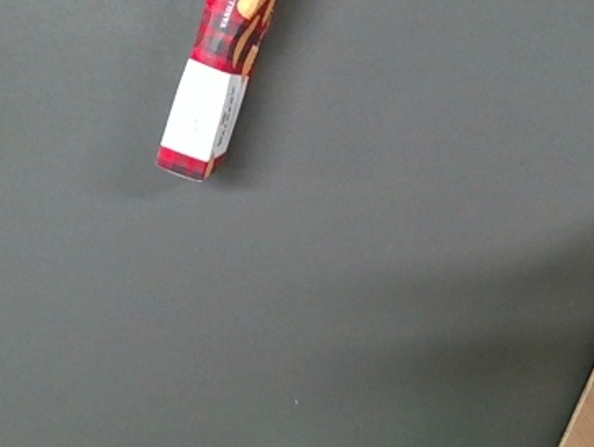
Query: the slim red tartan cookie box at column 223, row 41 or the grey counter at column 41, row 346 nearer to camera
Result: the slim red tartan cookie box
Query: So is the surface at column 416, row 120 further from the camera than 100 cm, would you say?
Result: no
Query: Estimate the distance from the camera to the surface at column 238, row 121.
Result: around 62.4 cm
